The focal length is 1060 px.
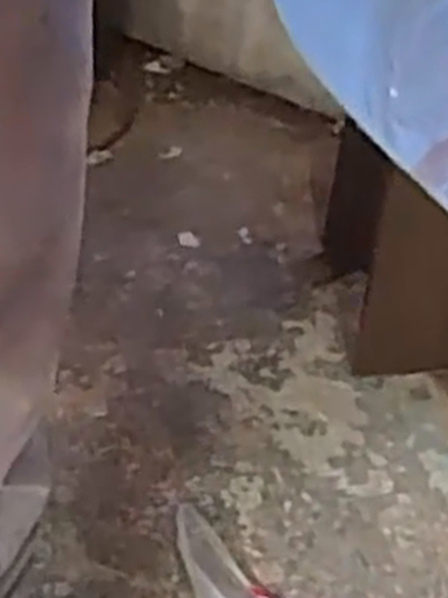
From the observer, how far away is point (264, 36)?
1.895 metres

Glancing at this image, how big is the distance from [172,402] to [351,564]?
1.035 feet

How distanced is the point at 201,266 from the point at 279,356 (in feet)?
0.707

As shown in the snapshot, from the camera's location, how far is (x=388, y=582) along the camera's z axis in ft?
3.595

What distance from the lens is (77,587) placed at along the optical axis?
1048mm

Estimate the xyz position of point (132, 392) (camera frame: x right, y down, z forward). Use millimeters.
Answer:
(-114, 116, 1313)

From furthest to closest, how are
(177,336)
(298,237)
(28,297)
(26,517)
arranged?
1. (298,237)
2. (177,336)
3. (26,517)
4. (28,297)

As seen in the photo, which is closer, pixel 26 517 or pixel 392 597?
pixel 26 517

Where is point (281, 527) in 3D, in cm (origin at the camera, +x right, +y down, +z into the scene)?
(6.3, 24.9, 114.1)

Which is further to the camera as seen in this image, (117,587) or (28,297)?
(117,587)

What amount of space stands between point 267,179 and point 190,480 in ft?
2.365

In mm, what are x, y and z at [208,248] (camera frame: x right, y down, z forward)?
(-24, -73, 1585)

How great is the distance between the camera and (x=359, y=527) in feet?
3.792

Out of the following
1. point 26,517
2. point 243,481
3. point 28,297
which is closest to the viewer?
point 28,297

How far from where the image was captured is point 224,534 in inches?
44.19

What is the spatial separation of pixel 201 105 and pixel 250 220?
14.91 inches

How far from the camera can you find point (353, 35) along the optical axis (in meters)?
0.242

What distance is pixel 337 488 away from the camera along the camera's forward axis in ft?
3.952

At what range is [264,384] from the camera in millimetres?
1337

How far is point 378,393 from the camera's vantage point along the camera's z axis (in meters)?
1.355

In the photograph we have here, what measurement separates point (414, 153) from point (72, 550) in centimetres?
92.4

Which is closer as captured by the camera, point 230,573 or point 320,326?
point 230,573

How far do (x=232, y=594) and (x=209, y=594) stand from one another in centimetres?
2.5
